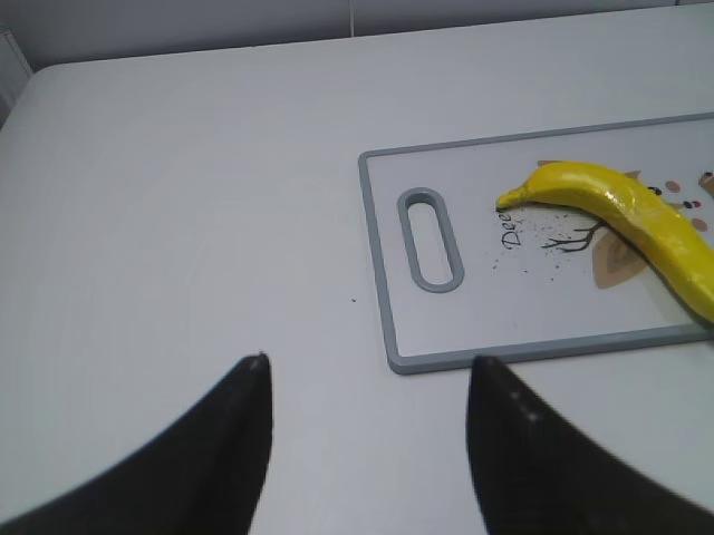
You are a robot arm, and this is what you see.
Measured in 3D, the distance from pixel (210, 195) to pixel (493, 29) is 38.3 cm.
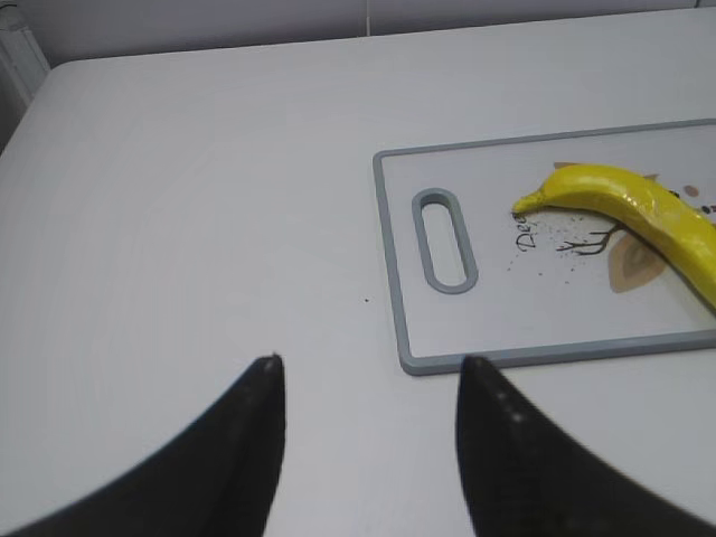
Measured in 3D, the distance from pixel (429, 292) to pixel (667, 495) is 18.9 cm.
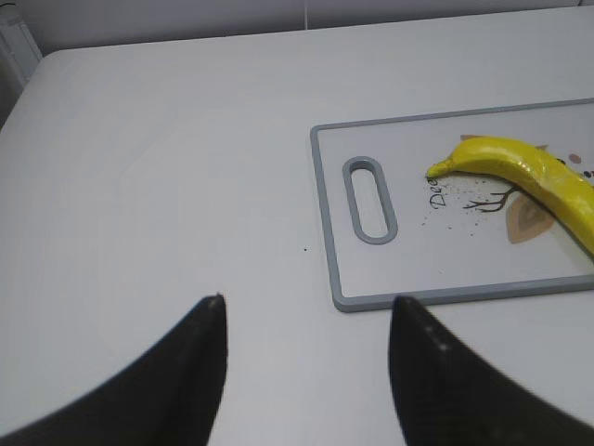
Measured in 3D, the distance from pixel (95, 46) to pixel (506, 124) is 57.6 cm.
